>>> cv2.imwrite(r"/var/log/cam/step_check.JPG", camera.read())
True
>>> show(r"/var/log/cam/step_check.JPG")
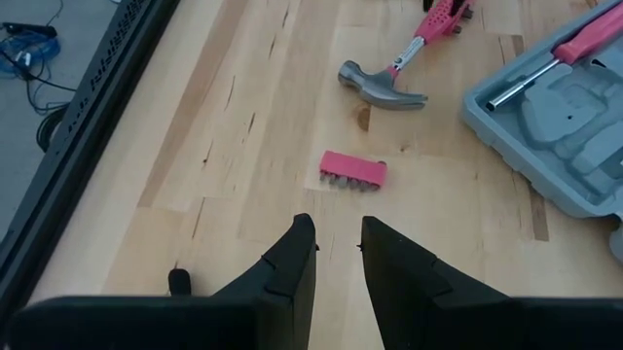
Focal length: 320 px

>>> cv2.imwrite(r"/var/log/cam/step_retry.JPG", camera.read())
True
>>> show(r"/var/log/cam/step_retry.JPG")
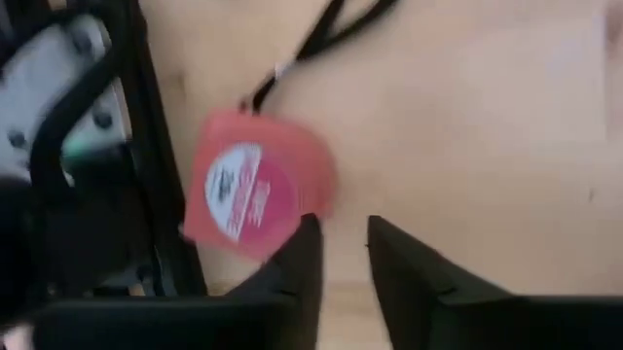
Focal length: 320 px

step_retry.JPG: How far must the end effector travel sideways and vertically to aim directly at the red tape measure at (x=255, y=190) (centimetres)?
3.2 cm left, 1.1 cm up.
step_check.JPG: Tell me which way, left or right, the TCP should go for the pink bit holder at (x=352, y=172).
Right.
